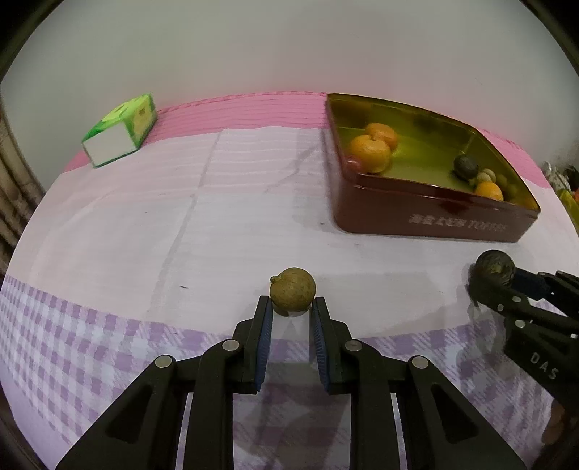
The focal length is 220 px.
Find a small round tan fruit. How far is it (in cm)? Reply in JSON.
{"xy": [292, 289], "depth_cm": 11.5}
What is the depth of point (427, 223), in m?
0.144
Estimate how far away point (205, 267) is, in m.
0.145
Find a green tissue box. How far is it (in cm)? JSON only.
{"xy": [119, 134], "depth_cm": 22.6}
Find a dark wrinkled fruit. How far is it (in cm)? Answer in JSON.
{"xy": [465, 167], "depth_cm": 19.5}
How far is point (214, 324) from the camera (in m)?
0.123
